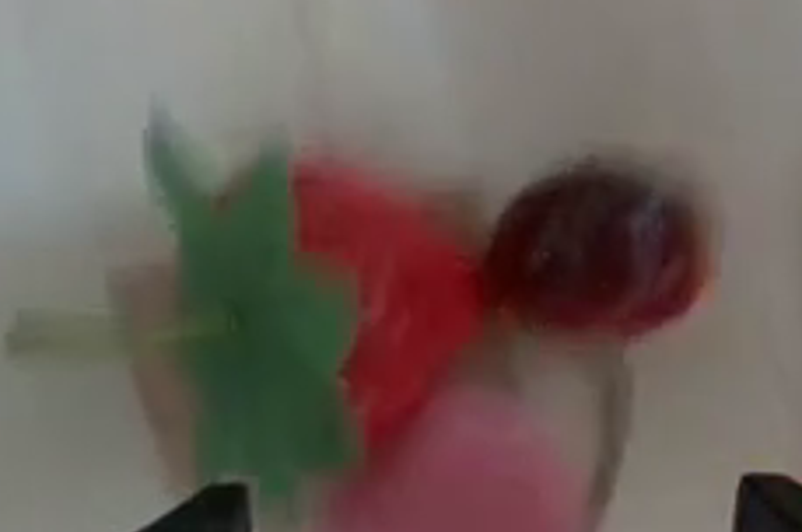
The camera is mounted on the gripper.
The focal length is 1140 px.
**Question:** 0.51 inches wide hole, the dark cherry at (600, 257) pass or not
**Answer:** No

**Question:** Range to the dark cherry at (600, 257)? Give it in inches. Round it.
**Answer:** ~5 inches

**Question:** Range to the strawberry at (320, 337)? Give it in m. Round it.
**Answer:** ~0.11 meters

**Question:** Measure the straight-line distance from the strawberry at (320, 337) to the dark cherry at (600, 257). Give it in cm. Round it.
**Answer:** ~3 centimeters

